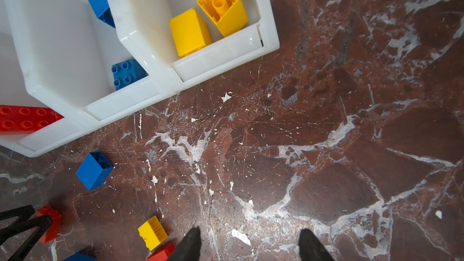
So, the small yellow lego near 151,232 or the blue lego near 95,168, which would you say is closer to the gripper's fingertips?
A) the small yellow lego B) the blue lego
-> A) the small yellow lego
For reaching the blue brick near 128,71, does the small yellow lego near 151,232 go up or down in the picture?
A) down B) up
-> B) up
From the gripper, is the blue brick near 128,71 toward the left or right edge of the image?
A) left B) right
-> A) left
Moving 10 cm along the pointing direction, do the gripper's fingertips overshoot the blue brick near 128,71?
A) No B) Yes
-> A) No
